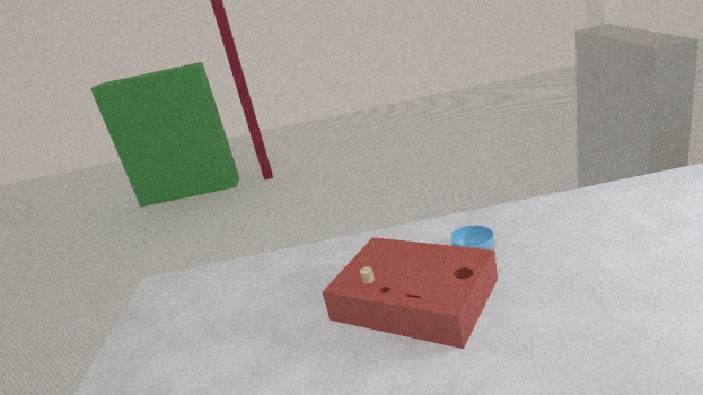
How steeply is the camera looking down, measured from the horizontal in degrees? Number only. 24
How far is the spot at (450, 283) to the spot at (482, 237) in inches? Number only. 6.7
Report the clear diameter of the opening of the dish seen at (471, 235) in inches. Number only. 2.2
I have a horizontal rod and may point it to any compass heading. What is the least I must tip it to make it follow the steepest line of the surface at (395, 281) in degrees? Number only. 0
